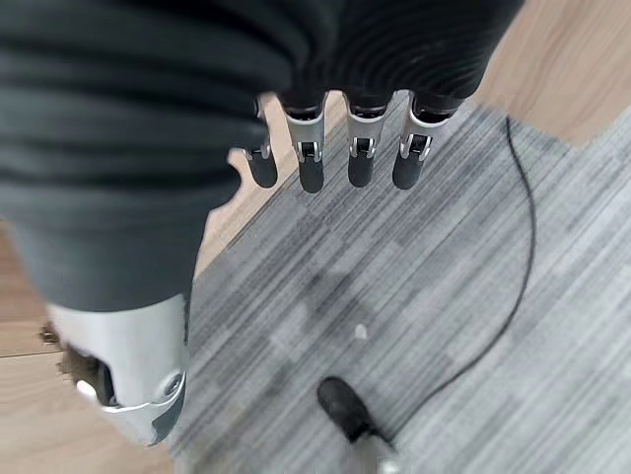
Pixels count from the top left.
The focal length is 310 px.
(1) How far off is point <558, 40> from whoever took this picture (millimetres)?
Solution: The camera is 430 millimetres from point <558, 40>.
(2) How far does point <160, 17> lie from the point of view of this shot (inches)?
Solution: Its depth is about 1.5 inches.
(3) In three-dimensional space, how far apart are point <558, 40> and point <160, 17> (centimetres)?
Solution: The distance is about 61.1 centimetres.
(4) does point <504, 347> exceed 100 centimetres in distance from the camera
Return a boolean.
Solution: false
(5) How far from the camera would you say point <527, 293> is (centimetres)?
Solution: About 57.2 centimetres.
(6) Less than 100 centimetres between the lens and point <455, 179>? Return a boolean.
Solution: true
